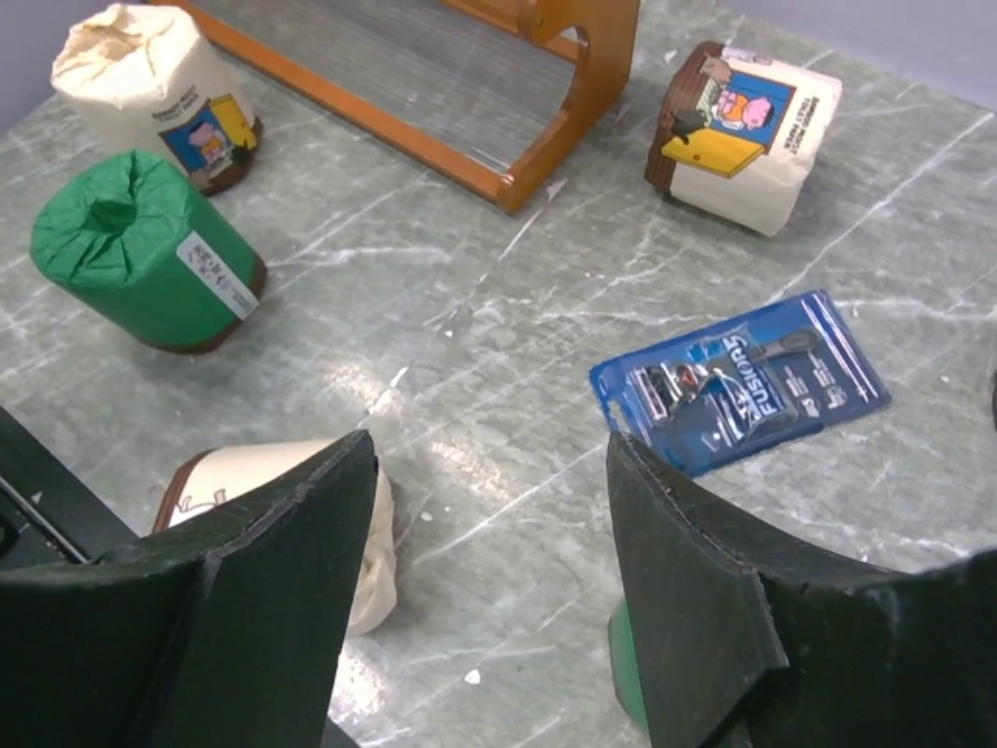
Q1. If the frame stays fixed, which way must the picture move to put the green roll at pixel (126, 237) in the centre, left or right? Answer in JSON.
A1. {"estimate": "right"}

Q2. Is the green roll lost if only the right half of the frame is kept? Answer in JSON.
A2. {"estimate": "yes"}

